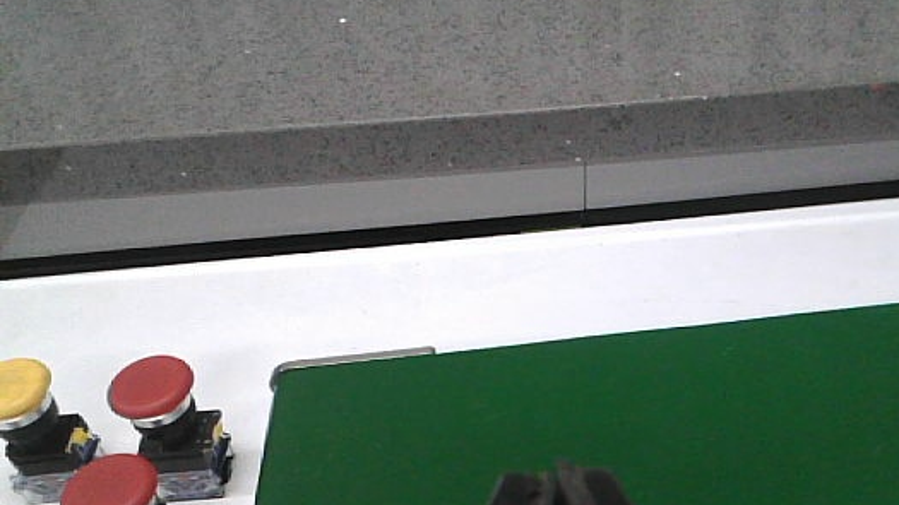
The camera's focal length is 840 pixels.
What's the minimum gripper opening that fits around the red mushroom-cap button @ x=149, y=387? Report lengths in cm. 3.7 centimetres
What's the camera depth reading for the yellow button @ x=24, y=379? Report lengths in cm. 39.9 centimetres
